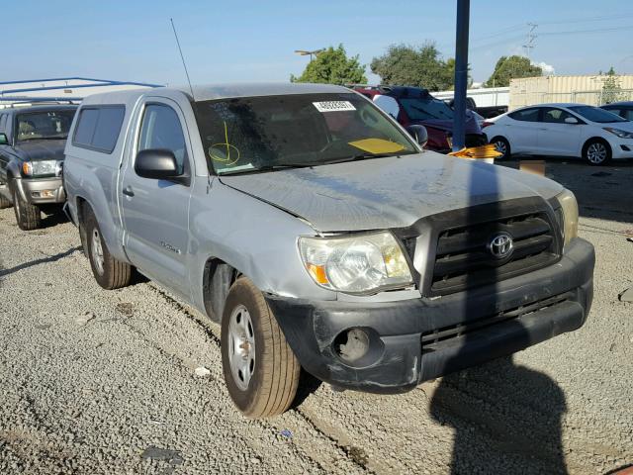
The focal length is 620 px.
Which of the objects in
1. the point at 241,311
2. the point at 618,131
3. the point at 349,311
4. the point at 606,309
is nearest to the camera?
the point at 349,311

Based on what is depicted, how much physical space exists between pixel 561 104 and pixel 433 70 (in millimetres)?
56017

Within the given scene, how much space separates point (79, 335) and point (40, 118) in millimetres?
6581

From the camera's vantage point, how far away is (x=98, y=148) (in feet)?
17.9

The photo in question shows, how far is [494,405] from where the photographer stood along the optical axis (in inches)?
136

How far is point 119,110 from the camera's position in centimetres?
523

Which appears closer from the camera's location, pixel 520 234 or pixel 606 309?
pixel 520 234

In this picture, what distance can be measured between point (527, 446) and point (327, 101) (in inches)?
109

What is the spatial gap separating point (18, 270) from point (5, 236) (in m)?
2.48

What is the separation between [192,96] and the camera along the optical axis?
426cm

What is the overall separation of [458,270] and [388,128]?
2.09 metres

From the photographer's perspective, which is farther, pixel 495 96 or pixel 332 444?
pixel 495 96

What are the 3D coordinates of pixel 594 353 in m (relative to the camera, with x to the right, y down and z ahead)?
(1.81, 0.75, 4.00)

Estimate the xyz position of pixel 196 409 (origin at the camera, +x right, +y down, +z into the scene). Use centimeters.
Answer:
(-70, 99, 357)

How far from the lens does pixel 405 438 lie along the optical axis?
10.4ft

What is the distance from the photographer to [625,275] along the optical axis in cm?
554

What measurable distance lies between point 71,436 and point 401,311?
1926 millimetres

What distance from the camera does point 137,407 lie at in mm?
3617

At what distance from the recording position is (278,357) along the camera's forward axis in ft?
10.1

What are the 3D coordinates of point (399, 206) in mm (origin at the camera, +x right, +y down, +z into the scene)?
(403, -152, 3012)

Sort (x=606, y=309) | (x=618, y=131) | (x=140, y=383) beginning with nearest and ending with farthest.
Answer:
(x=140, y=383) < (x=606, y=309) < (x=618, y=131)

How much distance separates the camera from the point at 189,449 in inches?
125

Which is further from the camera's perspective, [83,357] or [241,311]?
[83,357]
